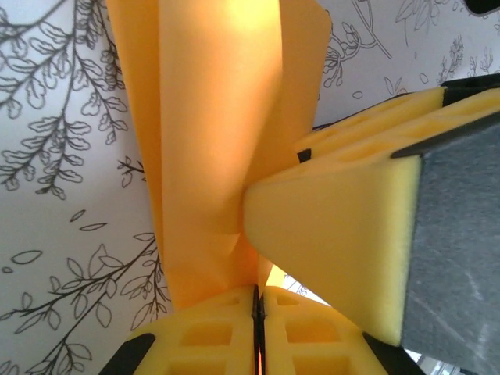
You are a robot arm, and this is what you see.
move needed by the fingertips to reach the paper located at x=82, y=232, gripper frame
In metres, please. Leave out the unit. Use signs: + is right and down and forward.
(-0.042, -0.031, -0.010)
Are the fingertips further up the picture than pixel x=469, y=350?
yes
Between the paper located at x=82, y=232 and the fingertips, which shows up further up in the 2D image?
the paper located at x=82, y=232
